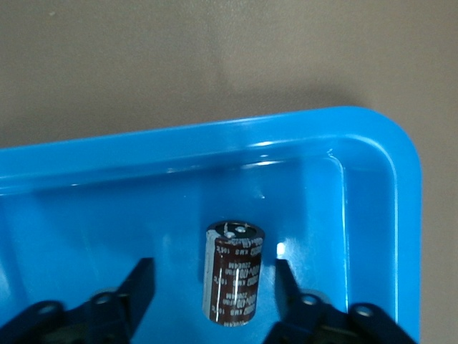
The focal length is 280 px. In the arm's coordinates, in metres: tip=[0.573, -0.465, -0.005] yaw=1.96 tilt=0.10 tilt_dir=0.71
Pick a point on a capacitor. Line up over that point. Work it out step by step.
Capacitor: pixel (234, 241)
Spot straight below the gripper: (213, 280)
Offset right in the image: about 0.011 m
Offset up in the image: about 0.035 m
Image right, in the arm's axes = (cos(yaw), sin(yaw)) = (cos(1.96), sin(1.96)) = (-0.379, 0.925)
Image up, in the arm's axes = (-sin(yaw), cos(yaw)) = (-0.925, -0.379)
Move = offset right * image right + offset up * image up = 0.011 * (-0.379, 0.925) + 0.035 * (-0.925, -0.379) = (-0.037, -0.003) m
Goal = tip + move = (0.573, -0.465) + (-0.037, -0.003) = (0.536, -0.468) m
Distance to move = sqrt((-0.037)^2 + (-0.003)^2) = 0.037 m
Lined up before moving (within 0.02 m)? 0.037 >= 0.02, so no
